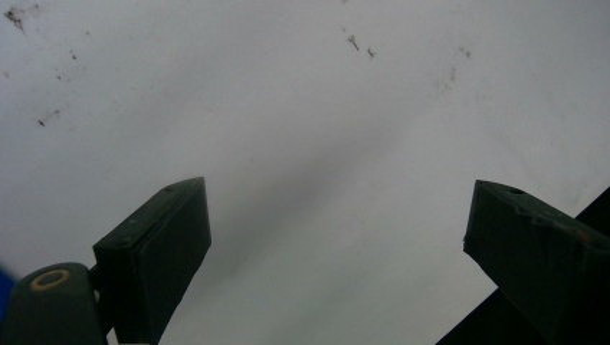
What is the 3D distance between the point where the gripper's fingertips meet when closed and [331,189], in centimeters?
4.6

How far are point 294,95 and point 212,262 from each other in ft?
0.299

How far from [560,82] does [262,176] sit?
0.568 feet

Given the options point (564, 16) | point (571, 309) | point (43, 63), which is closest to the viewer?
point (571, 309)

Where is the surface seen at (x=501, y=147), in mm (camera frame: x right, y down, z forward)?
(109, -14, 172)

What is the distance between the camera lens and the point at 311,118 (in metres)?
0.153

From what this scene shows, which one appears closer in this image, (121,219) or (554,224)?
(554,224)

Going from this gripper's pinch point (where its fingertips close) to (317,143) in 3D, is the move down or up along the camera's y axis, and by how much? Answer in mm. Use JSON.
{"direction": "up", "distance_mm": 22}

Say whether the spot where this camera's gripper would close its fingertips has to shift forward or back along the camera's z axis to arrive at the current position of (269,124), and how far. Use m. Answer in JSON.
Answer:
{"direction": "forward", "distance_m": 0.036}

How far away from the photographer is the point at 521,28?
16.4cm

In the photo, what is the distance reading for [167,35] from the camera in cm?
13.7

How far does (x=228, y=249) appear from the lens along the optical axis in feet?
0.508

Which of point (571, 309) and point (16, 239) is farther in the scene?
point (16, 239)

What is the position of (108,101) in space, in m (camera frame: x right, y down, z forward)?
(-0.087, -0.032, 0.137)

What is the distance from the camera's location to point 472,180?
0.564 ft

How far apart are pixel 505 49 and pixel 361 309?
16.0cm

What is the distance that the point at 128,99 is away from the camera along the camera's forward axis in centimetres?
13.8

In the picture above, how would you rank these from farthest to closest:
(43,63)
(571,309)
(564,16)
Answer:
(564,16), (43,63), (571,309)

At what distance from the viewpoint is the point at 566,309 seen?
0.207ft

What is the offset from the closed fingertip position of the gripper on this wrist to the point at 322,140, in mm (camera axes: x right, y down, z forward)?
(-1, -24, 42)

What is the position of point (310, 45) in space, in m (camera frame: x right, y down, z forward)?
(0.002, -0.060, 0.147)

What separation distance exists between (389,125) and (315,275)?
0.284 feet

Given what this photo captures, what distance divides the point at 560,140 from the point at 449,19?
0.097m

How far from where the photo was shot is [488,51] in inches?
6.41

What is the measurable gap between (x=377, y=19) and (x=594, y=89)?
0.137 metres

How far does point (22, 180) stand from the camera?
0.136 metres

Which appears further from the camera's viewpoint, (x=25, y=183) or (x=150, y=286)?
(x=25, y=183)
